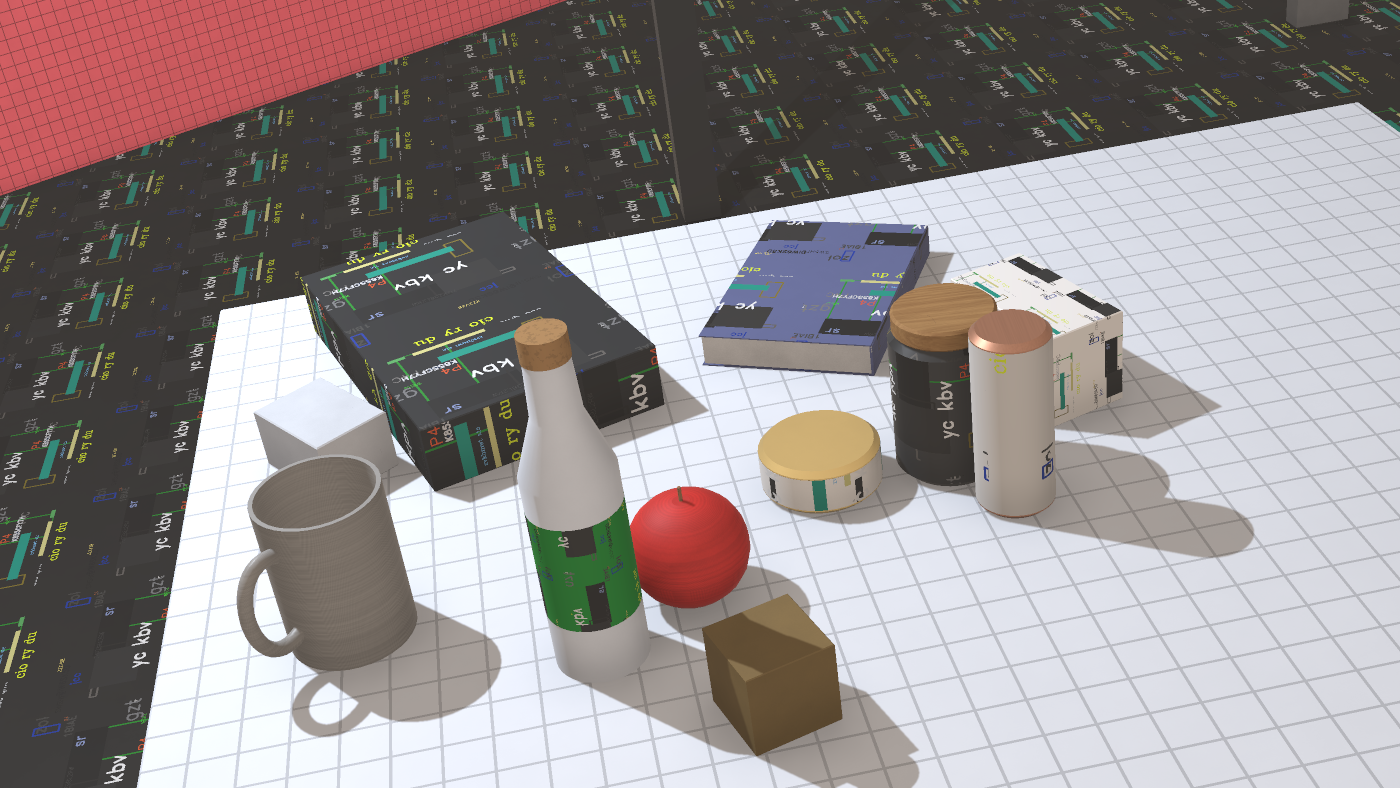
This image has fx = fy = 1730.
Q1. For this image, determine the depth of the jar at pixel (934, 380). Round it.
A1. Approximately 1.1 m

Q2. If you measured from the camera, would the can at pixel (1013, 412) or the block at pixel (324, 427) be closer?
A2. The can

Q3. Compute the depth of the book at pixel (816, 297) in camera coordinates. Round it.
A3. Approximately 1.4 m

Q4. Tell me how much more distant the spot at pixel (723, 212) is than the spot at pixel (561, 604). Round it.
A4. Approximately 2.4 m

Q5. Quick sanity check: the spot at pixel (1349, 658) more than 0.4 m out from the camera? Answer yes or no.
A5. Yes

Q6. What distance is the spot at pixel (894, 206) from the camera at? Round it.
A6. Approximately 1.6 m

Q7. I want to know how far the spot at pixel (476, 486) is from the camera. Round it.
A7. Approximately 1.3 m

